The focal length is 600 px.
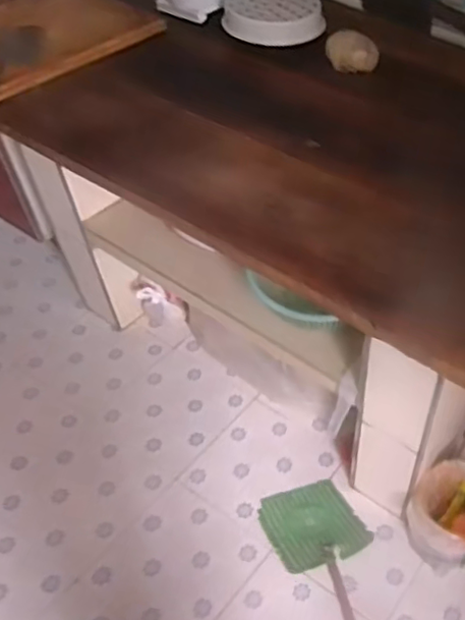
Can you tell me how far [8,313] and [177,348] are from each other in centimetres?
50.5

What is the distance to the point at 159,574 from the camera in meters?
1.263

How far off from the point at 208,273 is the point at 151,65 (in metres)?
0.412

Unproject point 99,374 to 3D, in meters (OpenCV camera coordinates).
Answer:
(-0.323, 0.183, 1.664)

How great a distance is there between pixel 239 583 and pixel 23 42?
1.194 m

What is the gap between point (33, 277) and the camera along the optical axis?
6.378 ft

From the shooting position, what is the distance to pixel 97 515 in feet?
4.523

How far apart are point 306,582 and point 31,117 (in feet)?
3.434

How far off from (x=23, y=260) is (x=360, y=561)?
1352 mm

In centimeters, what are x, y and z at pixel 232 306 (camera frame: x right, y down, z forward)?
(1.5, 0.4, 134.6)

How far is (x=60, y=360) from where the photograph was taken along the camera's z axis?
170.3 cm

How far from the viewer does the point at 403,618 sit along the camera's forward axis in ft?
3.698

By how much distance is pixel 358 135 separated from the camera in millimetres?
1074

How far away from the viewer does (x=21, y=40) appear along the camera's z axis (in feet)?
4.621

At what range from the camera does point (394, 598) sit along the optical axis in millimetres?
1163

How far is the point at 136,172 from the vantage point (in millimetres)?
1106

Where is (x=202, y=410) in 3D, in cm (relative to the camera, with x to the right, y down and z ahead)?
(-5.8, 26.6, 154.5)
